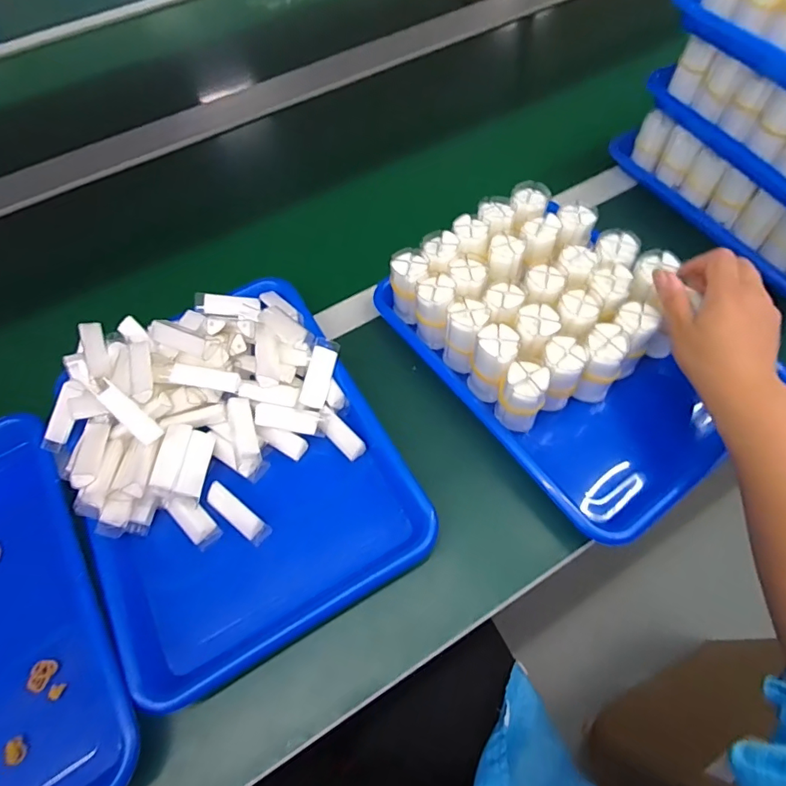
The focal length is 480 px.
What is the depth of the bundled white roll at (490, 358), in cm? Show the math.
Opposite edges: (502, 323), (485, 402)
True size: about 7.2 cm
Size in the image = sqrt((502 - 485)^2 + (402 - 323)^2) = 81 px
Depth = focal length * true size / size in the image = 480 * 7.2 / 81 = 42.7 cm
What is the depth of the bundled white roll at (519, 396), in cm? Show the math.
Opposite edges: (535, 363), (508, 429)
True size: about 6.1 cm
Size in the image = sqrt((535 - 508)^2 + (429 - 363)^2) = 71 px
Depth = focal length * true size / size in the image = 480 * 6.1 / 71 = 41.2 cm
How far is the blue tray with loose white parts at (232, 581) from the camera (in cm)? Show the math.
Opposite edges: (111, 630), (399, 452)
True size: about 29.6 cm
Size in the image = sqrt((399 - 111)^2 + (630 - 452)^2) = 339 px
Depth = focal length * true size / size in the image = 480 * 29.6 / 339 = 41.9 cm
